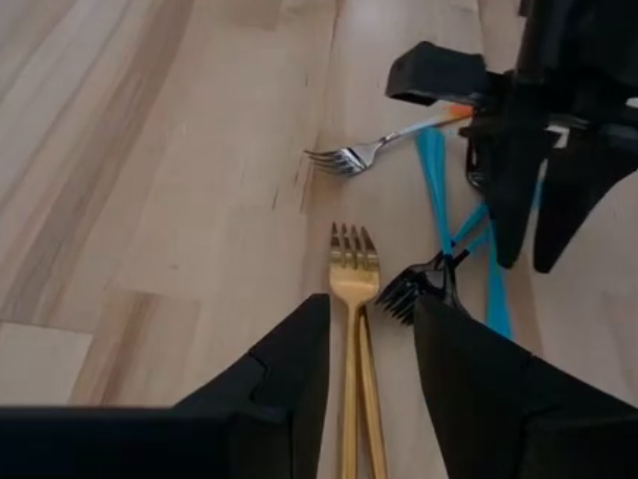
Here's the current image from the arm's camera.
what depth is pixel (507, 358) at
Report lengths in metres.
Its depth is about 0.072 metres.
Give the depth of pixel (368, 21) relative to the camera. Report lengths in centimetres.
About 41.2 centimetres.
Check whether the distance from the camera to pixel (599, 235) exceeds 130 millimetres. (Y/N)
Y
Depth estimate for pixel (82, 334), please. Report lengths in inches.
Somewhere near 8.9 inches.
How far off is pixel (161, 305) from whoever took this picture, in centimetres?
Close to 23.9 centimetres.
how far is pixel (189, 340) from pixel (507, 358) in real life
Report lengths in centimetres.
Roughly 18.7 centimetres in a straight line.
